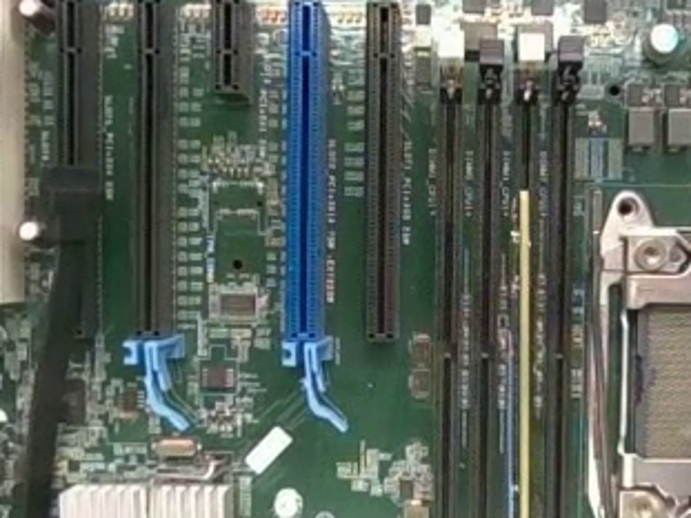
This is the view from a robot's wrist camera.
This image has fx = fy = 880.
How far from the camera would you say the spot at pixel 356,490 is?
Roughly 24.4 cm.
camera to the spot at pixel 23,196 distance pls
Roughly 25.1 cm.
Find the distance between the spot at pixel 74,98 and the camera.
Roughly 24.6 cm.
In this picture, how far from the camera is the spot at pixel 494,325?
Roughly 23.7 cm.
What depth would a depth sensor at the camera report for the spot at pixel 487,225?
Roughly 23.7 cm.
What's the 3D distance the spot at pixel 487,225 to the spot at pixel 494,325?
Roughly 2.7 cm.
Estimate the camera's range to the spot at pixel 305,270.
Roughly 23.9 cm.
